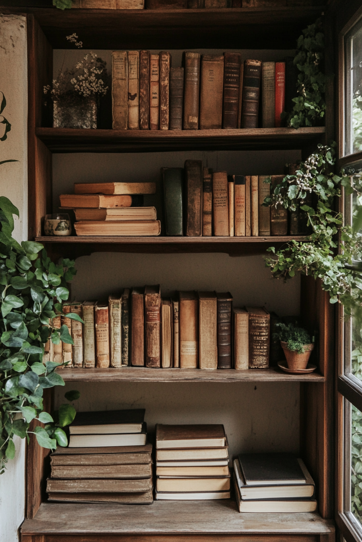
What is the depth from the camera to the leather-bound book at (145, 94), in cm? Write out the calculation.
Edges: (144, 50), (144, 129)
True size across the view ≈ 27.9 cm
Size in the image = 129 - 50 = 79 px
Focal length ≈ 390 px
Depth = focal length * true size / size in the image = 390 * 27.9 / 79 = 137.7 cm
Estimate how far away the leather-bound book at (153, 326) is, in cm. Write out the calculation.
Edges: (152, 285), (152, 367)
True size across the view ≈ 30.8 cm
Size in the image = 367 - 285 = 82 px
Depth = focal length * true size / size in the image = 390 * 30.8 / 82 = 146.5 cm
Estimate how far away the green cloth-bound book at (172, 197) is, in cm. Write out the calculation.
Edges: (172, 167), (172, 235)
True size across the view ≈ 24.9 cm
Size in the image = 235 - 167 = 68 px
Depth = focal length * true size / size in the image = 390 * 24.9 / 68 = 142.8 cm
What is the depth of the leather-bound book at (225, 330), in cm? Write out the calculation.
Edges: (224, 292), (224, 368)
True size across the view ≈ 29.0 cm
Size in the image = 368 - 292 = 76 px
Depth = focal length * true size / size in the image = 390 * 29.0 / 76 = 148.8 cm
